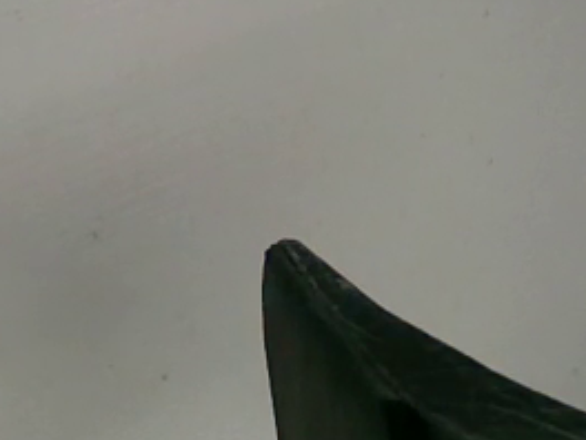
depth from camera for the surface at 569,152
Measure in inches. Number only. 17.7
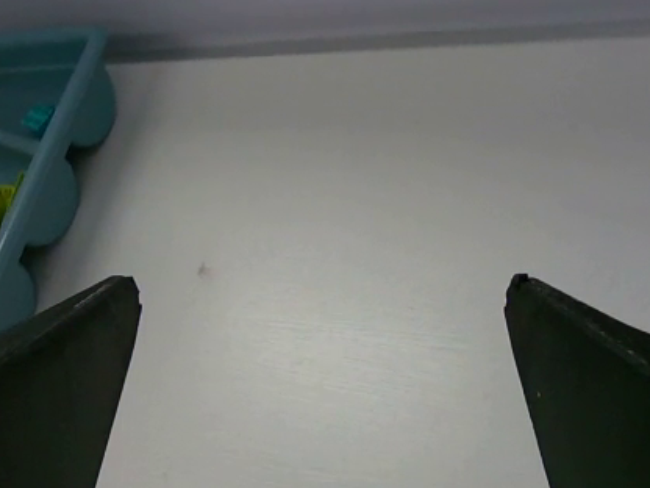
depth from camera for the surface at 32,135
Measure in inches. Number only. 29.2
